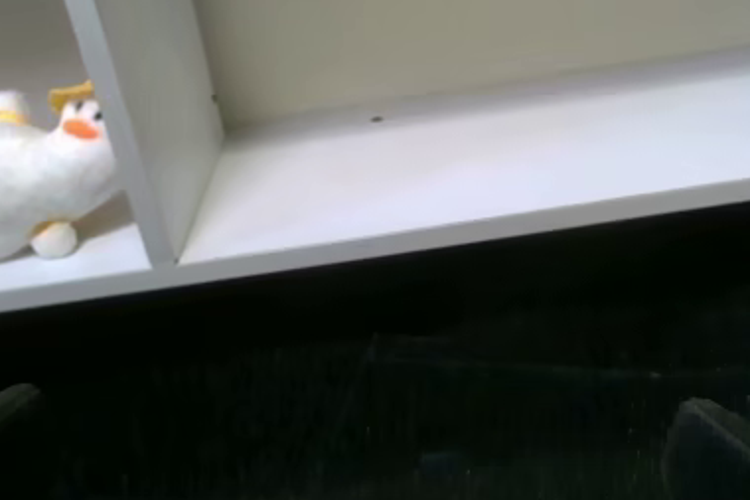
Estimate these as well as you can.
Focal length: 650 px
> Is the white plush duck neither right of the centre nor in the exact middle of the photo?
yes
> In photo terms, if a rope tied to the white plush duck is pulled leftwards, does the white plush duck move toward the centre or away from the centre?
away from the centre
